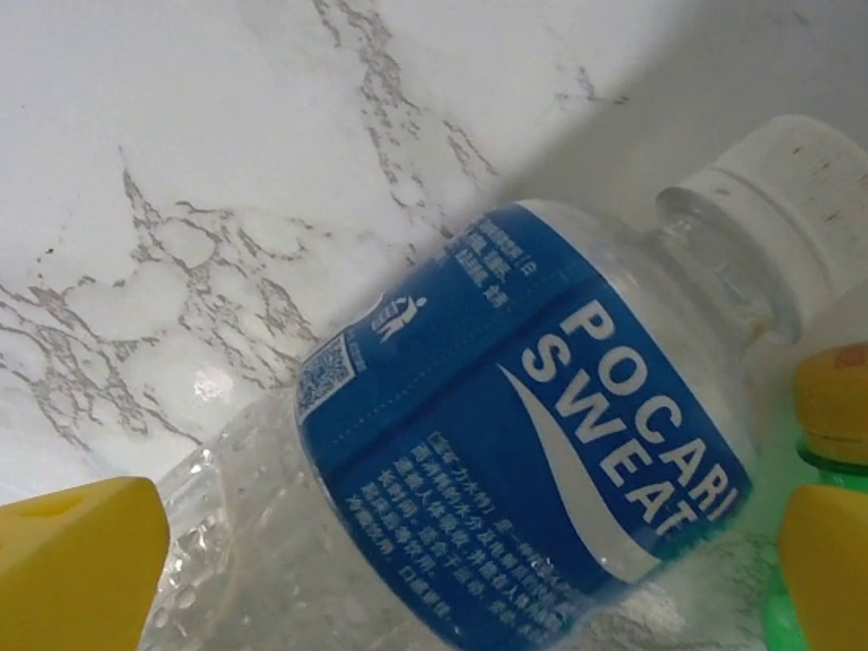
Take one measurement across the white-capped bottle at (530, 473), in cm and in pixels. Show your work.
Actual size ≈ 6.1 cm
Edge pixels: (398, 285), (618, 598)
Size in pixels = √((618 − 398)² + (598 − 285)²) = 383 px
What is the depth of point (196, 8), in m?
0.12
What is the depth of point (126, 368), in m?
0.13
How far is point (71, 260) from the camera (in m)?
0.13
